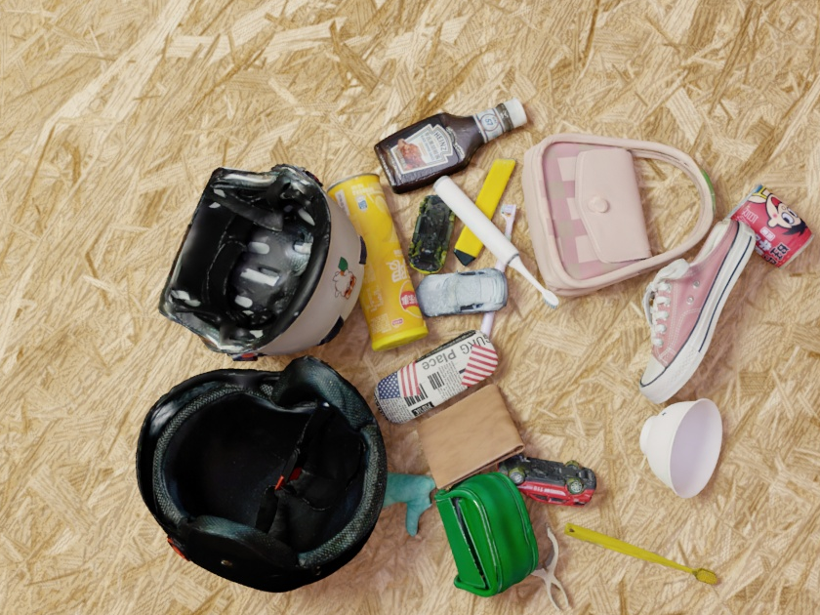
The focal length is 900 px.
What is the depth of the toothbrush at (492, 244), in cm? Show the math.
Edges: (439, 178), (553, 307)
Actual span across the view ≈ 21.2 cm
Apparent span = sqrt((553 - 439)^2 + (307 - 178)^2) = 172 px
Distance = focal length * actual span / apparent span = 900 * 21.2 / 172 = 110.9 cm
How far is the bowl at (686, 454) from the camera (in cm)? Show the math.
Edges: (683, 401), (683, 498)
Actual span across the view ≈ 11.5 cm
Apparent span = 498 - 401 = 97 px
Distance = focal length * actual span / apparent span = 900 * 11.5 / 97 = 106.7 cm
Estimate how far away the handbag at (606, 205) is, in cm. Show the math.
Edges: (525, 214), (715, 214)
Actual span across the view ≈ 23.5 cm
Apparent span = 715 - 525 = 190 px
Distance = focal length * actual span / apparent span = 900 * 23.5 / 190 = 111.3 cm
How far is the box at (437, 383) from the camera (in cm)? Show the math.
Edges: (379, 409), (493, 345)
Actual span across the view ≈ 16.1 cm
Apparent span = sqrt((493 - 379)^2 + (409 - 345)^2) = 131 px
Distance = focal length * actual span / apparent span = 900 * 16.1 / 131 = 110.6 cm
